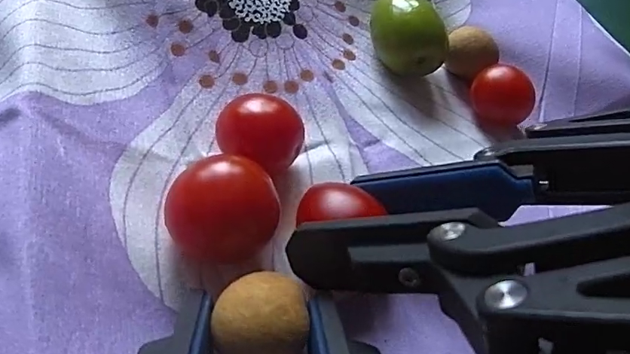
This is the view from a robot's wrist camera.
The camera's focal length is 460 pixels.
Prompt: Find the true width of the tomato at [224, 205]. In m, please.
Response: 0.031

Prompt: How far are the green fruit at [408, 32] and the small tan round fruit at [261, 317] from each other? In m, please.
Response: 0.127

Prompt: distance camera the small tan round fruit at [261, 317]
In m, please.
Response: 0.102

